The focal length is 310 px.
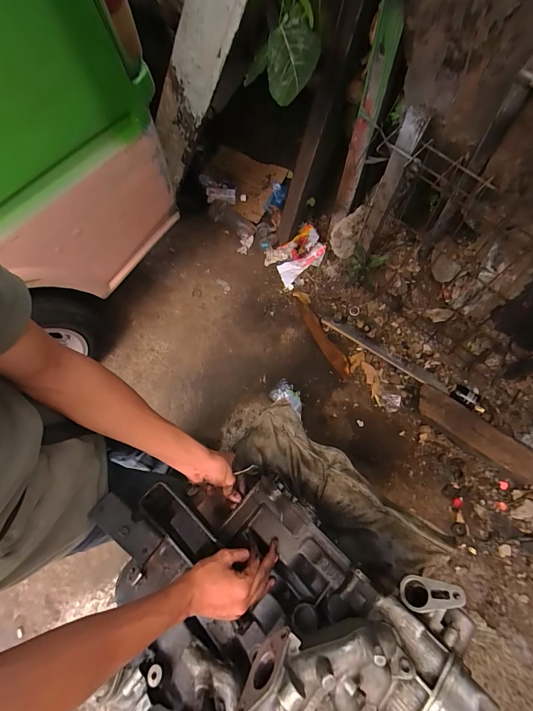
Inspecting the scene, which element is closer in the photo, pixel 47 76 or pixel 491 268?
pixel 47 76

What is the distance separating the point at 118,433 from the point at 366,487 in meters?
0.531

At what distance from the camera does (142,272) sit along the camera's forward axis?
1440 mm

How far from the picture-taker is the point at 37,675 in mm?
255

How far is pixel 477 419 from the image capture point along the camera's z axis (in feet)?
3.645

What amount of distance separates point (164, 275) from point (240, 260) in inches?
14.16

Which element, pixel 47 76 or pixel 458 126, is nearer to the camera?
pixel 47 76

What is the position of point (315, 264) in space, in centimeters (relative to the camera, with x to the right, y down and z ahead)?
(22.6, -42.2, 142.4)

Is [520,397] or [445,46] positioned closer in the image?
[445,46]

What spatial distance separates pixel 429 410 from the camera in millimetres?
1150

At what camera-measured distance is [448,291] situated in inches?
43.83

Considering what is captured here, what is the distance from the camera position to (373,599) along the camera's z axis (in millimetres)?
425

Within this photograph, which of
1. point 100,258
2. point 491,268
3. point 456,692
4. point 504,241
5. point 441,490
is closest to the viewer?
point 456,692

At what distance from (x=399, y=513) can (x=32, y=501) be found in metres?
0.658

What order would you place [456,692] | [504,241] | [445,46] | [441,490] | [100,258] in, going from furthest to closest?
[441,490] > [100,258] > [504,241] > [445,46] > [456,692]

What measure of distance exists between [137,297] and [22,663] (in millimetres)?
1320

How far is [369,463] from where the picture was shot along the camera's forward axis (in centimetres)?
116.5

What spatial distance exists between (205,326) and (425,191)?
975 millimetres

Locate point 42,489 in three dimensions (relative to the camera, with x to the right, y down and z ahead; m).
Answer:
(-0.270, 0.161, 0.369)

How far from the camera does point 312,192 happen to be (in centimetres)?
146.3

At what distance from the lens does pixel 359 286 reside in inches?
50.75

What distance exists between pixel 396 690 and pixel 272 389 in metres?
0.948

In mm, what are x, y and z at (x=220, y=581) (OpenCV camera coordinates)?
(-63, 307, 417)
